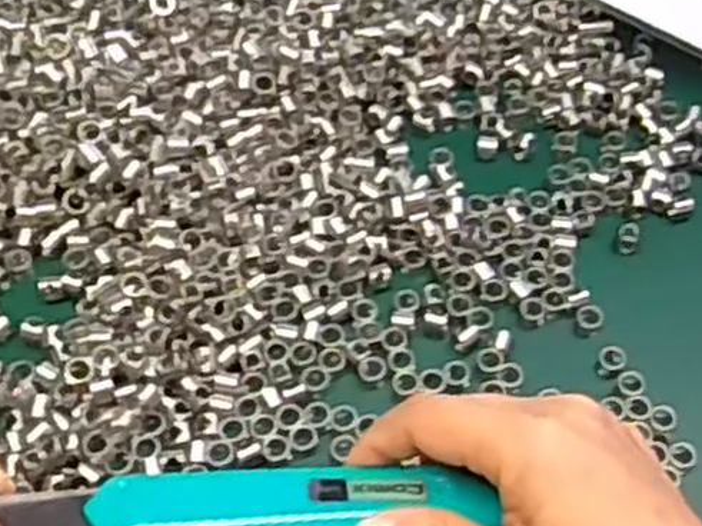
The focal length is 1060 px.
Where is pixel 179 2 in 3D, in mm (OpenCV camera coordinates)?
(-76, -118, 499)

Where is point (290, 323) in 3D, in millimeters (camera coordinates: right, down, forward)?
(-23, 24, 419)

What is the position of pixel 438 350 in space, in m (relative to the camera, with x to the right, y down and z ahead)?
(0.035, 0.035, 0.413)

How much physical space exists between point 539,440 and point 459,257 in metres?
0.15

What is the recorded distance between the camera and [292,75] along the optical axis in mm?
473

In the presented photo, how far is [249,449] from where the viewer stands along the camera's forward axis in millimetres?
390

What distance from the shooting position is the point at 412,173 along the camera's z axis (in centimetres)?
45.7

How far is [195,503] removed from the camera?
1.029 ft

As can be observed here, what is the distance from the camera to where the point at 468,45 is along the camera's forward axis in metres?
0.49

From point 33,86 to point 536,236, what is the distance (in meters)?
0.22

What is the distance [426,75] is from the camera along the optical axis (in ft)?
1.60

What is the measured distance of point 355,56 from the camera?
1.573 feet

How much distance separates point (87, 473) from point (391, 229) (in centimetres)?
15.1

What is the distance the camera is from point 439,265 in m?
0.43

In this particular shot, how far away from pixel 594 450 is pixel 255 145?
22.5cm

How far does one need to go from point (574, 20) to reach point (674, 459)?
0.739 ft

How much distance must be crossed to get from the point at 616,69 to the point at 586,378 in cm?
16.3

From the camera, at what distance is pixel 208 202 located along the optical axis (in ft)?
1.44
